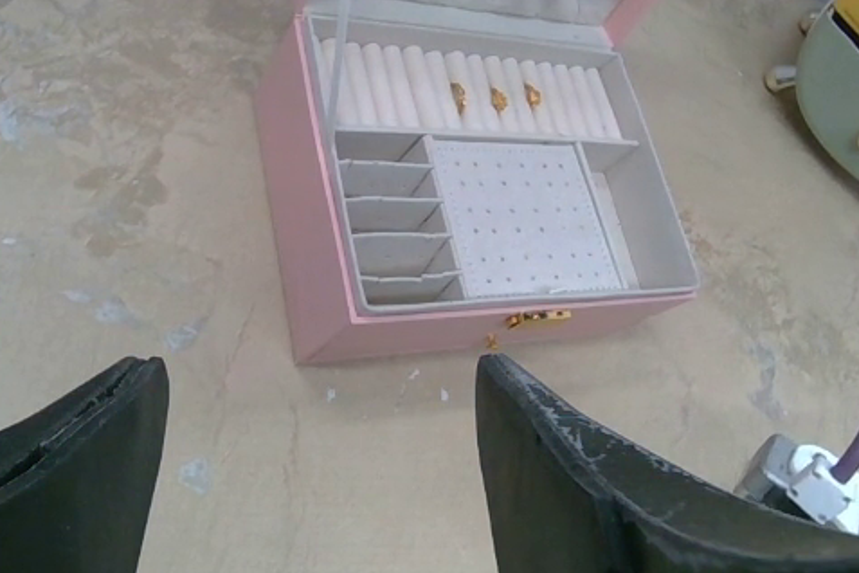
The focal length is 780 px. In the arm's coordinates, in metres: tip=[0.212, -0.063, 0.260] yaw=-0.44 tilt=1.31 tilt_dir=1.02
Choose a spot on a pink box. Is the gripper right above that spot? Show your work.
Pink box: at (478, 229)
Going straight down, the gripper lands at: (123, 518)
Offset right in the picture ≈ 0.152 m
Offset up in the picture ≈ 0.146 m
Picture right, in the arm's axes = (cos(yaw), sin(yaw)) = (cos(-0.44), sin(-0.44)) = (0.905, -0.426)
Picture up, in the arm's axes = (-sin(yaw), cos(yaw)) = (0.426, 0.905)
Move = offset right × picture right + offset up × picture up = 0.152 × (0.905, -0.426) + 0.146 × (0.426, 0.905) = (0.200, 0.067) m
Goal = tip + move = (0.212, -0.063) + (0.200, 0.067) = (0.412, 0.004) m
Length of the move = √(0.200² + 0.067²) = 0.211 m
Lined up (within 0.02 m)? 0.211 ≥ 0.02, so no
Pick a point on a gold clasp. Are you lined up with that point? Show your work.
Gold clasp: at (546, 316)
Going straight down, the gripper lands at: (123, 518)
Offset right in the picture ≈ 0.193 m
Offset up in the picture ≈ 0.104 m
Picture right, in the arm's axes = (cos(yaw), sin(yaw)) = (cos(-0.44), sin(-0.44)) = (0.905, -0.426)
Picture up, in the arm's axes = (-sin(yaw), cos(yaw)) = (0.426, 0.905)
Move = offset right × picture right + offset up × picture up = 0.193 × (0.905, -0.426) + 0.104 × (0.426, 0.905) = (0.219, 0.012) m
Goal = tip + move = (0.212, -0.063) + (0.219, 0.012) = (0.431, -0.051) m
Length of the move = √(0.219² + 0.012²) = 0.219 m
Lined up (within 0.02 m)? 0.219 ≥ 0.02, so no
